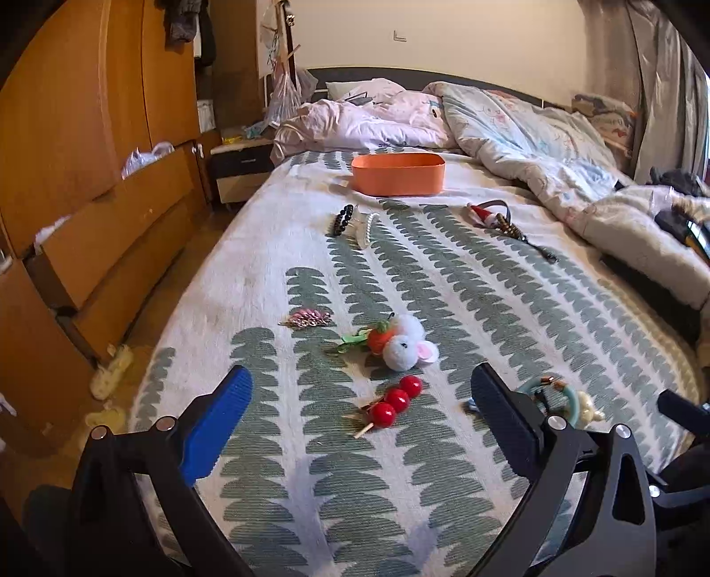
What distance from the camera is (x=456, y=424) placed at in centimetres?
18.1

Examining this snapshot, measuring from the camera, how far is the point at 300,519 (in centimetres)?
11.9

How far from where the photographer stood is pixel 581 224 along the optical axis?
39.7 cm

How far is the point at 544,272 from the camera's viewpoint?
30.5 centimetres

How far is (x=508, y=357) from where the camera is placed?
22.7 cm

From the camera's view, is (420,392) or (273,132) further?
(273,132)

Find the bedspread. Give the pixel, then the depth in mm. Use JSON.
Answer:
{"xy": [444, 311], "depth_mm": 285}

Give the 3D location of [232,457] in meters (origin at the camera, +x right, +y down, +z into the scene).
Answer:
(-0.086, 0.117, 0.150)

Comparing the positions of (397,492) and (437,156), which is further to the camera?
(437,156)

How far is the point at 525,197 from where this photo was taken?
55.9 centimetres

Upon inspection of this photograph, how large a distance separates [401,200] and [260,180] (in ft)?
4.025

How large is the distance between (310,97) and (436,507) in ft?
5.519

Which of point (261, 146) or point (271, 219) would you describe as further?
point (261, 146)

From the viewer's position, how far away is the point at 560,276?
30.1 cm

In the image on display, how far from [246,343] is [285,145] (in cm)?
97.1

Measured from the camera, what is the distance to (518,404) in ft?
0.240

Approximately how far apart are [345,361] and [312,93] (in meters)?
1.538

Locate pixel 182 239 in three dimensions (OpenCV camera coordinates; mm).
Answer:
(-806, -232, 1072)
